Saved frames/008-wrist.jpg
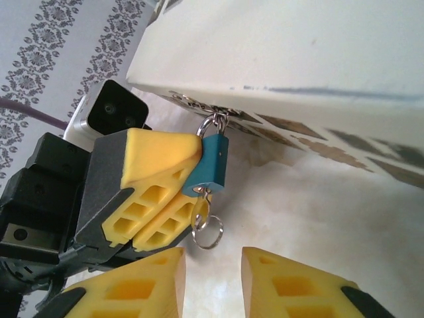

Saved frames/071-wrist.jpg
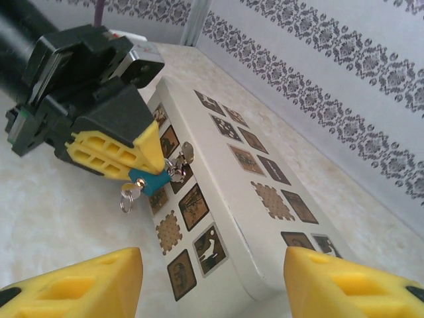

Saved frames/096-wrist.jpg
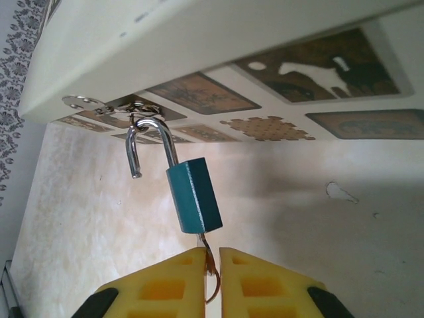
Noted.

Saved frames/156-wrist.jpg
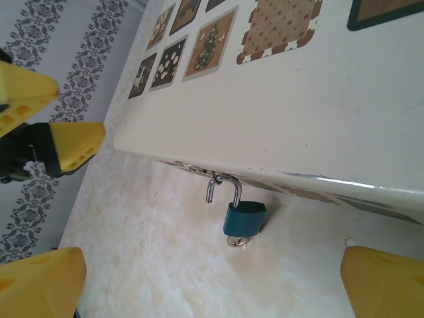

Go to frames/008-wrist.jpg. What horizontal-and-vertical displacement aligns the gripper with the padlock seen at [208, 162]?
It needs 0 cm to the left and 2 cm up.
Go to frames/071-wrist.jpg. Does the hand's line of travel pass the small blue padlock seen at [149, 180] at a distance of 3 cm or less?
No
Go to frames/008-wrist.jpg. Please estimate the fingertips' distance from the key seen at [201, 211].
Looks like 5 cm.
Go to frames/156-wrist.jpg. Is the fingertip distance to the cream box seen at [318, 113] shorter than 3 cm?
No
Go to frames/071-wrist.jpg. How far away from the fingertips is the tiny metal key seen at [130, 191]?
11 cm from the fingertips.
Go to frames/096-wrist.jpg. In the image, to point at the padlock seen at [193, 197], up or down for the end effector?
Camera frame says up.
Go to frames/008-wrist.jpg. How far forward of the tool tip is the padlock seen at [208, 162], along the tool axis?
Roughly 4 cm ahead of the tips.
